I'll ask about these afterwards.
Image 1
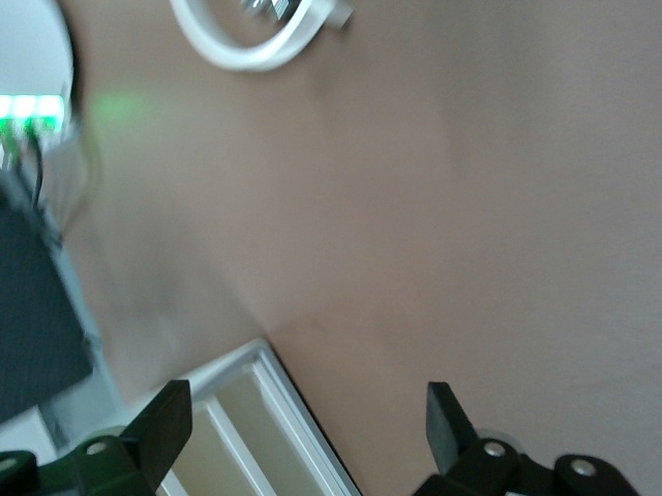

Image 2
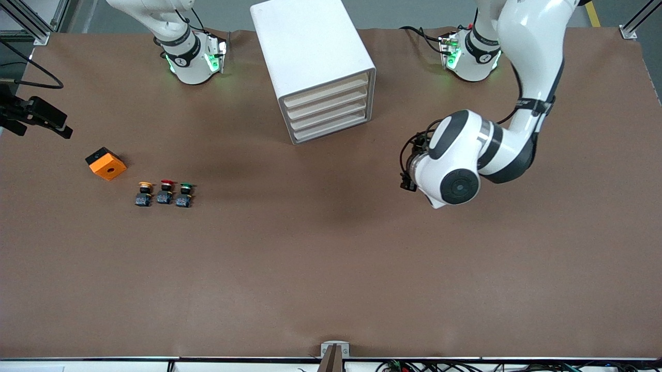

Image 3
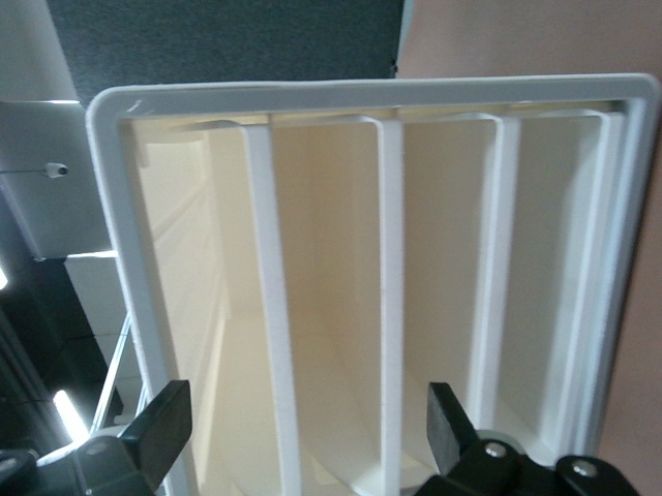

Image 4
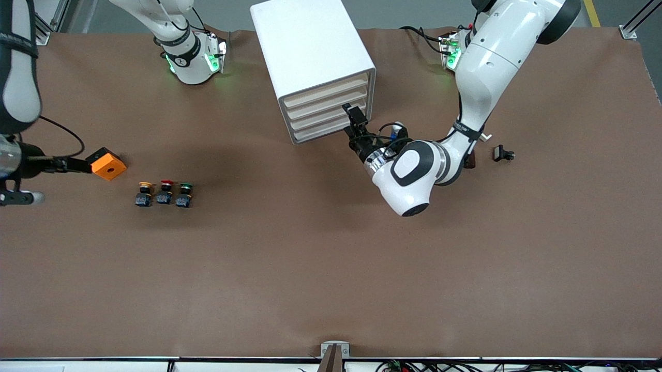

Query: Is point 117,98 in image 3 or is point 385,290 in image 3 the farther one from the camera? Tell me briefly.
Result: Point 385,290 in image 3 is farther.
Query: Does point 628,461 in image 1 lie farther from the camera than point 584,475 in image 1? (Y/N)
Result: Y
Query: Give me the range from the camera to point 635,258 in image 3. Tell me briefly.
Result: It's roughly 9.7 inches from the lens.
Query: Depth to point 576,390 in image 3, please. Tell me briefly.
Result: Roughly 11.1 inches from the viewpoint.
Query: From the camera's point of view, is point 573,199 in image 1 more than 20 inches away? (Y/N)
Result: N
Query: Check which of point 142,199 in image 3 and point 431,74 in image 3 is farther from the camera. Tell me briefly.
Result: That's point 431,74 in image 3.
